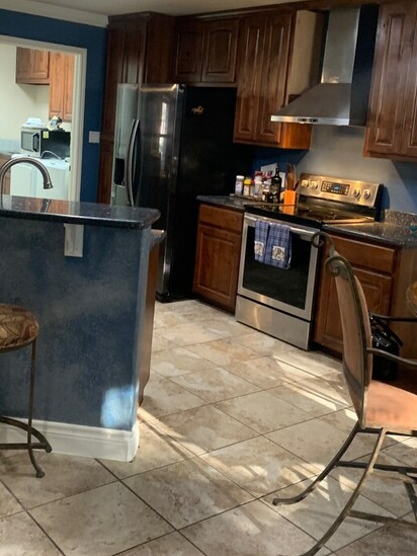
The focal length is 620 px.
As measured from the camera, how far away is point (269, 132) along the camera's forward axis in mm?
4645

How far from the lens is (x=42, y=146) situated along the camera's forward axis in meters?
6.70

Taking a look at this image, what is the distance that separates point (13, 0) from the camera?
5.12m

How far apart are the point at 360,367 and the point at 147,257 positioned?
3.21ft

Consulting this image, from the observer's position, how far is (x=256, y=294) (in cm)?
446

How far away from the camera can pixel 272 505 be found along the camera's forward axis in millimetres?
2413

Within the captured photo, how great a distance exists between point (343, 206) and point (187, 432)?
7.35 ft

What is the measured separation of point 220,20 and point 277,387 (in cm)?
308

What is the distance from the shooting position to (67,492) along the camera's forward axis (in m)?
2.38

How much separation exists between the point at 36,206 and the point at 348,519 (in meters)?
1.68

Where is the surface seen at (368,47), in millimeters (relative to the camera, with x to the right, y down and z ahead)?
(1098, -1577, 4139)

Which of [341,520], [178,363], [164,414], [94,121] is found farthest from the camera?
[94,121]

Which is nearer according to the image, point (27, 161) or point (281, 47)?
point (27, 161)

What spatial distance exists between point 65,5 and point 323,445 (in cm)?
432

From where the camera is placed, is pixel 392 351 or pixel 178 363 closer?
pixel 392 351

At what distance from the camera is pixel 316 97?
425cm

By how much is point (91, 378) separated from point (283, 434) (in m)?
0.97

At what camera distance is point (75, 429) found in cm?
263

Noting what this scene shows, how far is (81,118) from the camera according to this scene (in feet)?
19.1

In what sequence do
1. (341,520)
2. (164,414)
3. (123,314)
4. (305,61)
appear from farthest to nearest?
(305,61), (164,414), (123,314), (341,520)

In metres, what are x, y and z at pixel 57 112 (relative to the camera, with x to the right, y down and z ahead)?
(-1.68, -1.84, 6.80)

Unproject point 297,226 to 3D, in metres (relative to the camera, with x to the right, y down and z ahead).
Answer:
(0.58, -0.34, 4.05)

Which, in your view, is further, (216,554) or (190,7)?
(190,7)
